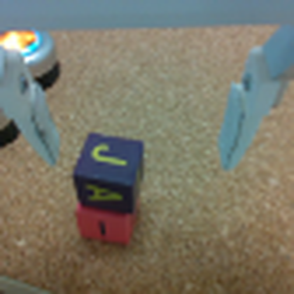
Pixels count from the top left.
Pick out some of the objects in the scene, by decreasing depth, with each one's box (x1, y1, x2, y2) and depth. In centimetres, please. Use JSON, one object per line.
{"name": "silver round device", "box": [0, 32, 60, 147], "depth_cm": 33.7}
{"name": "red cube", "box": [77, 203, 136, 245], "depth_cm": 24.0}
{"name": "dark purple letter cube", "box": [74, 133, 144, 214], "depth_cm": 21.2}

